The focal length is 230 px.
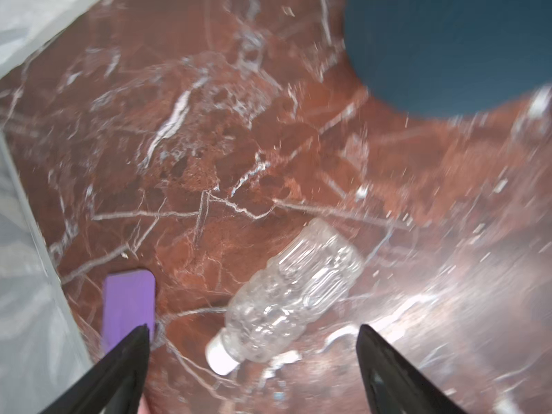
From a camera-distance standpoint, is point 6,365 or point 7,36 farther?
point 7,36

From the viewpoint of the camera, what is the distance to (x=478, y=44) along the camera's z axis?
5.66 inches

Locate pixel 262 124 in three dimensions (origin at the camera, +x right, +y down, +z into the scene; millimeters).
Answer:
(-16, -86, 256)

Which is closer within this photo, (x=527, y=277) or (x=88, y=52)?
(x=527, y=277)

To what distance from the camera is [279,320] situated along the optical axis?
0.626ft

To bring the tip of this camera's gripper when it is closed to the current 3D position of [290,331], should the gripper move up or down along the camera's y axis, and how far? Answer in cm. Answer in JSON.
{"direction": "down", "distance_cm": 4.6}

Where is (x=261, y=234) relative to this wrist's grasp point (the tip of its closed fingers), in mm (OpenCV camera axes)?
(-7, -22, 158)

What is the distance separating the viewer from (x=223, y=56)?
261mm

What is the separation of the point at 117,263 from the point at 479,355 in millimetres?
388

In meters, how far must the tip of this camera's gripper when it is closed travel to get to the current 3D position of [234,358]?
0.141

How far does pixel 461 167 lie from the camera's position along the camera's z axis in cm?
24.3

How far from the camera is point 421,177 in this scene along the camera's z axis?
0.245 m

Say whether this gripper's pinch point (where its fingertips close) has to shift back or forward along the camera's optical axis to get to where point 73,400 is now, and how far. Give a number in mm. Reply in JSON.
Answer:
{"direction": "back", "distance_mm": 40}

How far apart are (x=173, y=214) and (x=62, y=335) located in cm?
25.7

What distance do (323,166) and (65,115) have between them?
0.330m

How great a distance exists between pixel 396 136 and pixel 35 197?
439mm

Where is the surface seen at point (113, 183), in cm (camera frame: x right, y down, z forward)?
(-20.0, -2.8, 26.6)

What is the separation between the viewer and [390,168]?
247mm

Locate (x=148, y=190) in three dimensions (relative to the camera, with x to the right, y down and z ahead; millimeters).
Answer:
(-152, -18, 262)

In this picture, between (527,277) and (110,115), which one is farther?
(110,115)

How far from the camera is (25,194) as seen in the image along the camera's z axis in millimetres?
273

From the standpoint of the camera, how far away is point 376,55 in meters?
0.206

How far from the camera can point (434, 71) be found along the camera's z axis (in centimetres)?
17.8

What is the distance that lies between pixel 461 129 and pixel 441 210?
0.247ft

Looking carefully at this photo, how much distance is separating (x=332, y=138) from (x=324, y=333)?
0.190 meters
